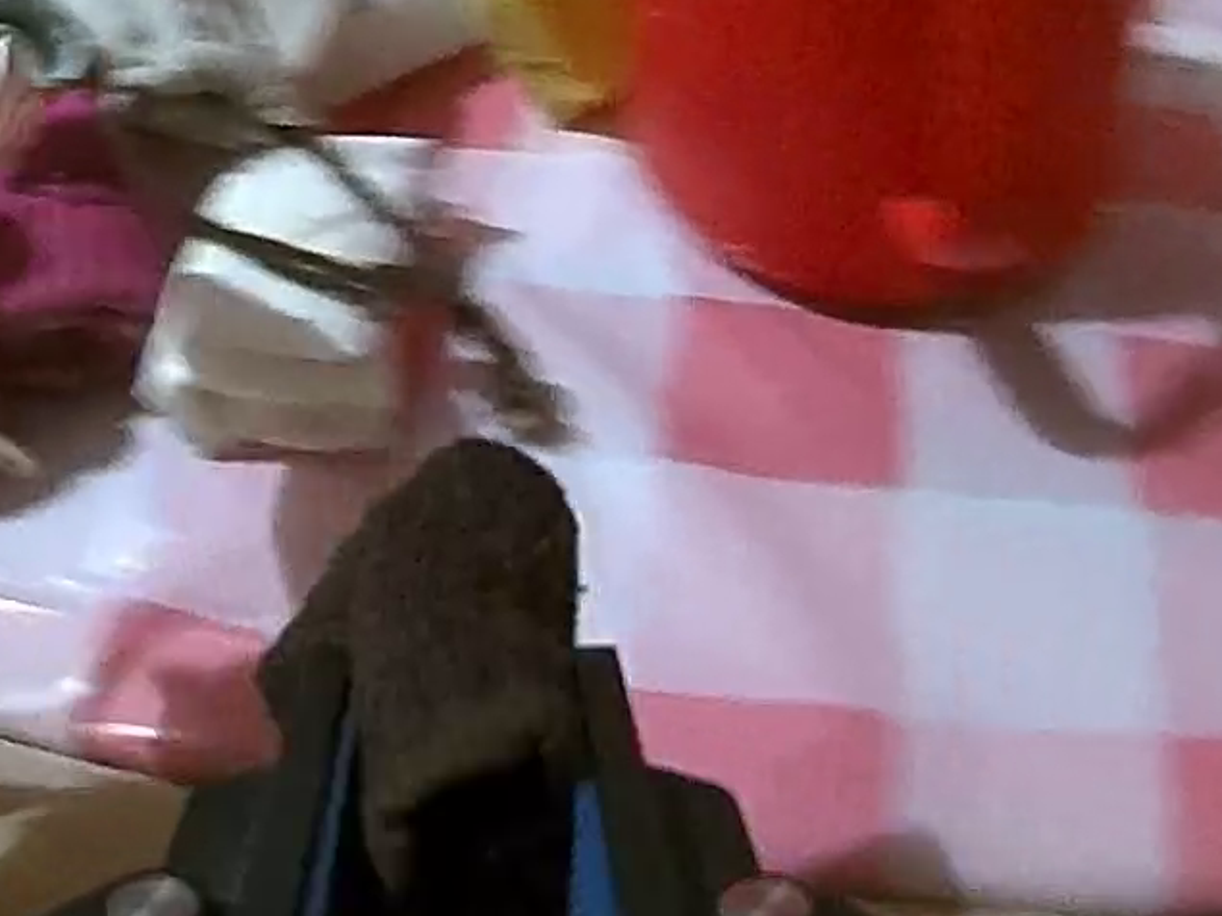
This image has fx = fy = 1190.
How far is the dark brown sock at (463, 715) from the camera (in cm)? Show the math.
Actual span: about 2.8 cm
Edge pixels: (278, 727), (588, 708)
Span in the image = sqrt((588 - 278)^2 + (727 - 708)^2) = 311 px
Depth = focal length * actual span / span in the image = 1190 * 2.8 / 311 = 10.7 cm
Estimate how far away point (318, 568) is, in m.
0.254
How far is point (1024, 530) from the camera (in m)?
0.234
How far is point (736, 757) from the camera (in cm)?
21.2
